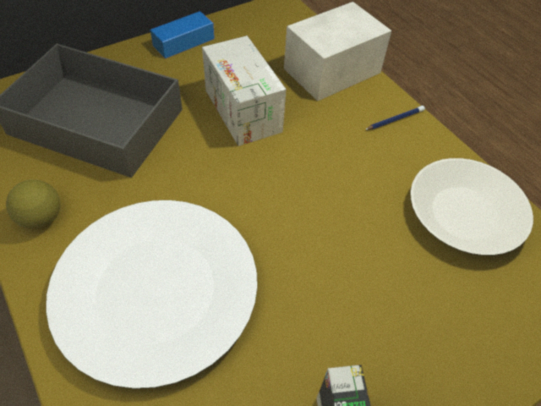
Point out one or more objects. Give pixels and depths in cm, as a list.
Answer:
- box (243, 90): 62.8 cm
- bin (90, 108): 70.5 cm
- plate (151, 293): 53.5 cm
- block (182, 34): 77.1 cm

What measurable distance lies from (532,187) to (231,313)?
4.138 feet

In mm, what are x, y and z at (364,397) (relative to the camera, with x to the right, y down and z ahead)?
(76, 156, 397)

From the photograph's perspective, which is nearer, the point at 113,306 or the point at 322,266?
the point at 113,306

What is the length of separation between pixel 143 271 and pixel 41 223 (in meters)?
0.13

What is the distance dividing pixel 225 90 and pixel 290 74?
6.39 inches

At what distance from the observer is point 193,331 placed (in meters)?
0.51

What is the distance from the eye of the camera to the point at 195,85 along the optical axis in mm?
747

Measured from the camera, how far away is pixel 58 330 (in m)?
0.49

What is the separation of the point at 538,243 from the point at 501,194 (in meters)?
0.07

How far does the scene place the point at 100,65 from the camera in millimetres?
705

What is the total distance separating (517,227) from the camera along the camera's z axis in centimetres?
59.0

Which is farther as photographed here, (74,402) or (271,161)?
(271,161)

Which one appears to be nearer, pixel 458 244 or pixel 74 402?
pixel 74 402

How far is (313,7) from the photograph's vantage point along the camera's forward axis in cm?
199.5

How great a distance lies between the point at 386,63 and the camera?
70.54 inches

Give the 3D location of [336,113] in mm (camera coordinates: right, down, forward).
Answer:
(97, -130, 721)

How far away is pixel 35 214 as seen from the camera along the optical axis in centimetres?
54.9
